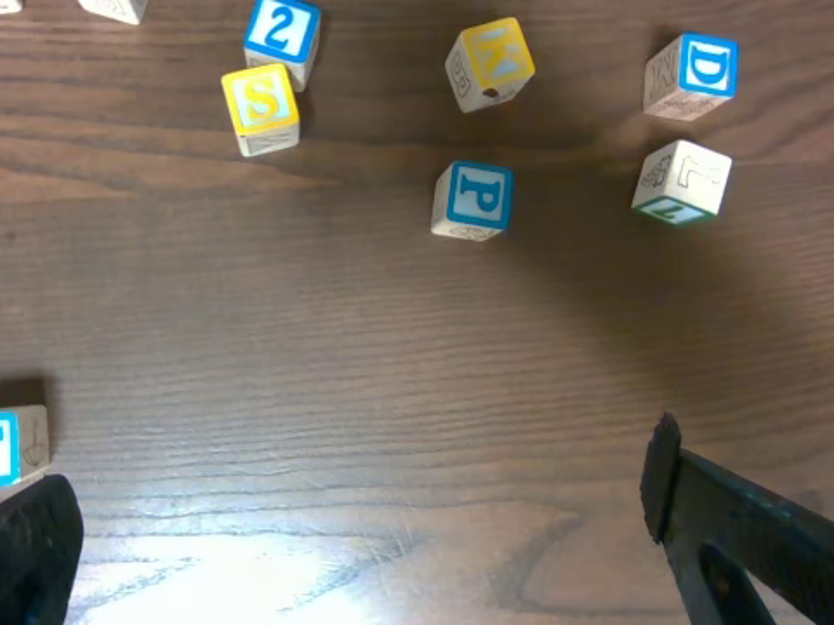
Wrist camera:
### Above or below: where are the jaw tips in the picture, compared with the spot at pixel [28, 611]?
above

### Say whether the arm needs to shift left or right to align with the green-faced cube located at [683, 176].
right

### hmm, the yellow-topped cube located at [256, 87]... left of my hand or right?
left

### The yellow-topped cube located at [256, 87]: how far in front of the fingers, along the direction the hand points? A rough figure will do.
202 mm

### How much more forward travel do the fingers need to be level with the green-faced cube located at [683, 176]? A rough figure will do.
207 mm

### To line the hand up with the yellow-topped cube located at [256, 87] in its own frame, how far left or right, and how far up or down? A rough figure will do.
left 45 mm, up 57 mm

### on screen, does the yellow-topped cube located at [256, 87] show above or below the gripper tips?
above

